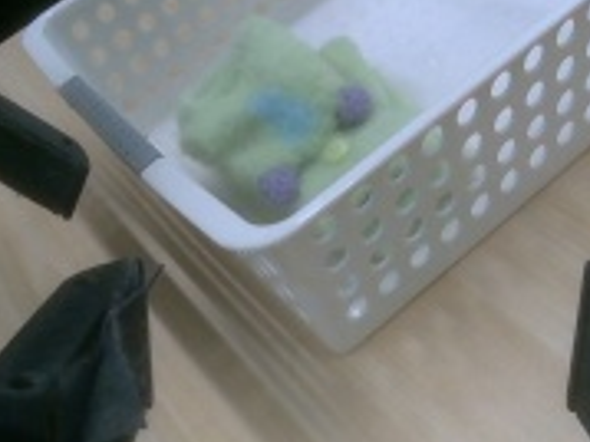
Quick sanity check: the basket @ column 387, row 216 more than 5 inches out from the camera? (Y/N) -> Y
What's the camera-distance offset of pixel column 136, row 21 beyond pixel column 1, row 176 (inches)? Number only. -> 5.4
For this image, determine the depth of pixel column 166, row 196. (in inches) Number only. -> 9.0
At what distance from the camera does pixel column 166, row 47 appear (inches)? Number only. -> 14.9
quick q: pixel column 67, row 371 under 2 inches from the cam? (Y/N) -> N
